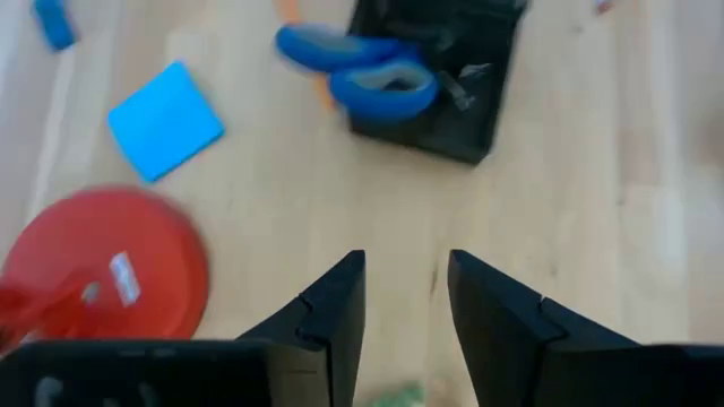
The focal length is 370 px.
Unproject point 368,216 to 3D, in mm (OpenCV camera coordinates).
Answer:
(2, 7, 288)

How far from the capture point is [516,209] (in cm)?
28.4

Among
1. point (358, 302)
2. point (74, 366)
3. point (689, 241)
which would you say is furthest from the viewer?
point (689, 241)

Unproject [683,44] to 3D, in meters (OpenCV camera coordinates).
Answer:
(0.263, -0.134, 0.299)

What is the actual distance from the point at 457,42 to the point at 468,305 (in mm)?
249

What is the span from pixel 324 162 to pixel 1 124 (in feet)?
0.912

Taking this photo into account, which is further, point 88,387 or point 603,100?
point 603,100

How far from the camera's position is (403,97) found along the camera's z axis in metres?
0.225

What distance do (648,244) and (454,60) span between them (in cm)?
20.6

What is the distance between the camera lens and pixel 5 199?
29.7cm

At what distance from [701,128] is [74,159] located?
51.1cm

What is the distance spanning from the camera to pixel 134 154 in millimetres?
297

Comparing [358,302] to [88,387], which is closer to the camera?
[88,387]

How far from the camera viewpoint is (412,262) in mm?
281

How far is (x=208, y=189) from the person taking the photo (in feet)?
0.972

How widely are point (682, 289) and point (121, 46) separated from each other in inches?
19.60

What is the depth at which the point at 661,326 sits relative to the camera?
0.871 ft

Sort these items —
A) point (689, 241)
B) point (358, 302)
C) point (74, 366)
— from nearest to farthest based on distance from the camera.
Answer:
point (74, 366)
point (358, 302)
point (689, 241)

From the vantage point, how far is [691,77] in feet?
0.965

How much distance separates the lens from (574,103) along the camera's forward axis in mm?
296

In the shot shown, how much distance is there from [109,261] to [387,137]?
0.735 ft

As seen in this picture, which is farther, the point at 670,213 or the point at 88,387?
the point at 670,213

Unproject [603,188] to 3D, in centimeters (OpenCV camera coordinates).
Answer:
(18.6, -1.5, 28.4)
